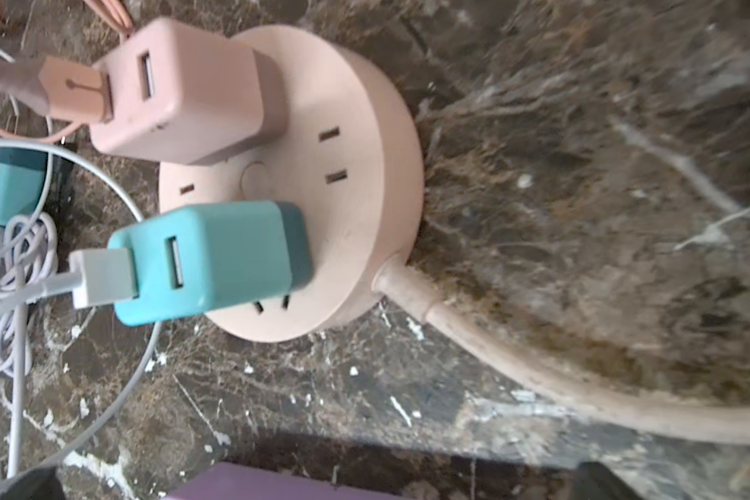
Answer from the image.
If the wrist turned the camera toward the teal plug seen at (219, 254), would it be turning left or right?
A) left
B) right
A)
Suppose the teal plug moved straight down the image without any sideways drift. Would it end up in the left half of the frame?
A) no
B) yes
B)
